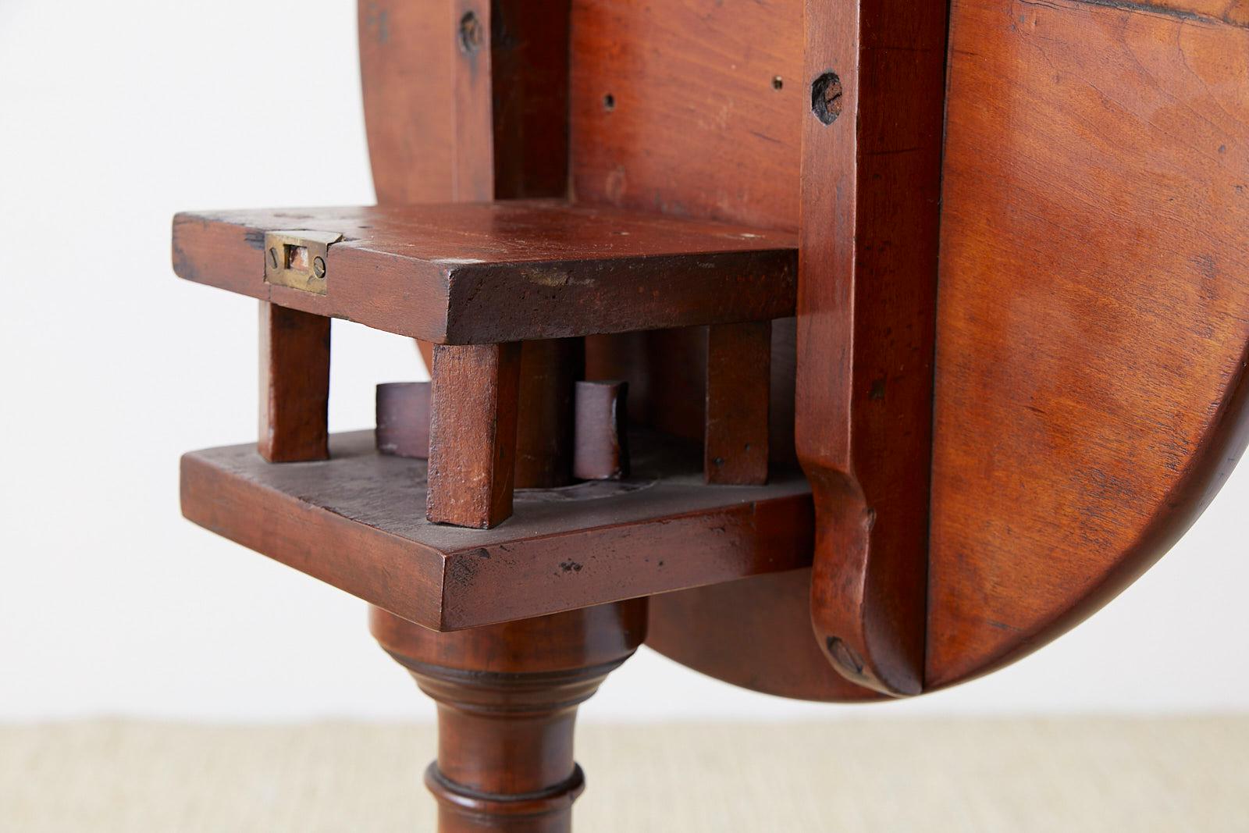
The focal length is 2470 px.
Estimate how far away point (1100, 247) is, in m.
0.877
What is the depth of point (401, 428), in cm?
103.6
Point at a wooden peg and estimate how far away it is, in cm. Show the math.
Position in the image: (474, 435)
Endpoints: (466, 525), (478, 345)
Span in the image = √((478 - 466)² + (525 - 345)²) = 180 px
Real span ≈ 6.6 cm
Depth = focal length × real span / span in the image = 2470 × 6.6 / 180 = 90.6 cm
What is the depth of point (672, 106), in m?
1.073
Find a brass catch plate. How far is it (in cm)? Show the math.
Position in the image: (299, 258)
Endpoints: (265, 258), (329, 258)
Span in the image = 329 - 265 = 64 px
Real span ≈ 2.4 cm
Depth = focal length × real span / span in the image = 2470 × 2.4 / 64 = 92.6 cm
